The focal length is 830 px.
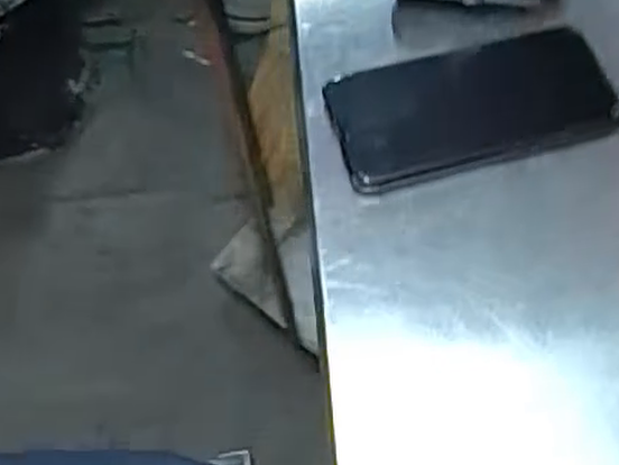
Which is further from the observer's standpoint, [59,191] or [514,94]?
[59,191]

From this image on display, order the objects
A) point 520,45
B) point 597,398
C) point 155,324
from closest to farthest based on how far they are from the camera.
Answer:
point 597,398
point 520,45
point 155,324

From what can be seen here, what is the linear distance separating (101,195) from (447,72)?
960 mm

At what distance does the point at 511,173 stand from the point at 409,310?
0.323ft

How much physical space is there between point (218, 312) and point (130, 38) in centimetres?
50.4

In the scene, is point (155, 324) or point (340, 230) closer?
point (340, 230)

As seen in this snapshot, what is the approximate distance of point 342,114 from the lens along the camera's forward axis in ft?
1.524

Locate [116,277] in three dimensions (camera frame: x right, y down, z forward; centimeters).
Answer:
(-28.9, 6.6, 130.9)

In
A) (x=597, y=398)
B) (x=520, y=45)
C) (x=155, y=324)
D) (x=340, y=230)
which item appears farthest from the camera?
(x=155, y=324)

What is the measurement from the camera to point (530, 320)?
409mm

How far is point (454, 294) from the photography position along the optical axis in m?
0.418

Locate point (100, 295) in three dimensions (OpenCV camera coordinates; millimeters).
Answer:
(-313, 93, 1314)

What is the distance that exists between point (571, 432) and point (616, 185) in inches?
5.46

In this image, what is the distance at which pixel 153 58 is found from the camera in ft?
4.614

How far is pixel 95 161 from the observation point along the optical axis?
1378mm

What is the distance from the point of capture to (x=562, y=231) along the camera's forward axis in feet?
1.403

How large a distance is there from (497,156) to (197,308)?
862 mm

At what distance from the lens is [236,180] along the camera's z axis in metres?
1.298

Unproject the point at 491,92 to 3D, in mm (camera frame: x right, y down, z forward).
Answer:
(106, -81, 470)

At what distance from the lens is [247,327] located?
122.5 centimetres

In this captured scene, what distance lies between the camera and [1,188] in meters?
1.395

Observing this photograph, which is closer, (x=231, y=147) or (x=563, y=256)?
(x=563, y=256)

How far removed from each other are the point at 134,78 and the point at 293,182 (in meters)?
0.359
